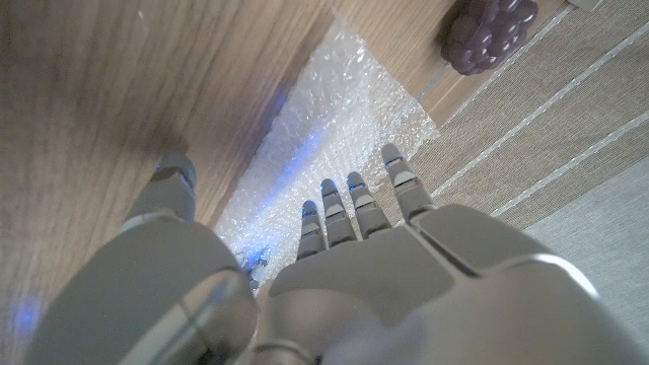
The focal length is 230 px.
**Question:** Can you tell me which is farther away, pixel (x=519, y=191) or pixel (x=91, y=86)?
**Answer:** Pixel (x=519, y=191).

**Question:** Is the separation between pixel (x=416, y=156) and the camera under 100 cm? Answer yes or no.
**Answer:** Yes.

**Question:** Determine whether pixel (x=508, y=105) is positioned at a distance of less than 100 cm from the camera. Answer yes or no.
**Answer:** Yes.

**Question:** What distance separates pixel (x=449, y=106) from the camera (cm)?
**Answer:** 45.7 cm.

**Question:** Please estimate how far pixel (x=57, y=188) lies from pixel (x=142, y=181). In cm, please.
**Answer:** 3.4 cm.

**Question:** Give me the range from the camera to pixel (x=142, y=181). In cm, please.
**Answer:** 13.5 cm.

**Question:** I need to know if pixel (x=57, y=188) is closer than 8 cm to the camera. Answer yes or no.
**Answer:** No.

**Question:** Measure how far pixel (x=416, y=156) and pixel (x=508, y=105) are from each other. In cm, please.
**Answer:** 20.2 cm.

